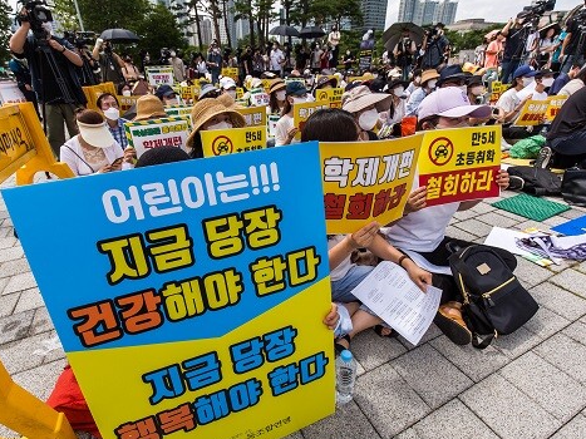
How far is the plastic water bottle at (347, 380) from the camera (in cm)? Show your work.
Opposite edges: (346, 349), (346, 403)
Physical size ~ 31.3 cm
Apparent size = 403 - 349 = 54 px
Focal length ~ 340 px
Depth = focal length * physical size / apparent size = 340 * 31.3 / 54 = 197.1 cm
